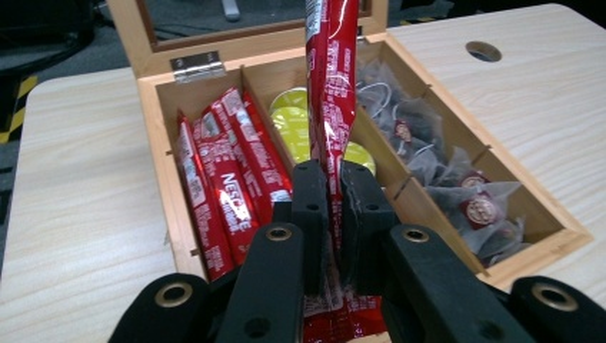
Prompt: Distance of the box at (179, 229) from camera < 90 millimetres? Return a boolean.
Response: False

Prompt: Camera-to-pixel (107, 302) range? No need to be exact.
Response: 209 millimetres

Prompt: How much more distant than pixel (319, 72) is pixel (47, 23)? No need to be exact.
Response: 1208 millimetres

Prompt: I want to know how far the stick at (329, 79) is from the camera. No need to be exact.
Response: 107 millimetres

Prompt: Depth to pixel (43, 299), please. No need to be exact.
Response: 207 millimetres

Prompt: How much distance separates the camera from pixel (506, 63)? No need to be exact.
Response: 421 millimetres

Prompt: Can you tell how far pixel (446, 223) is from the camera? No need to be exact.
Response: 183 millimetres

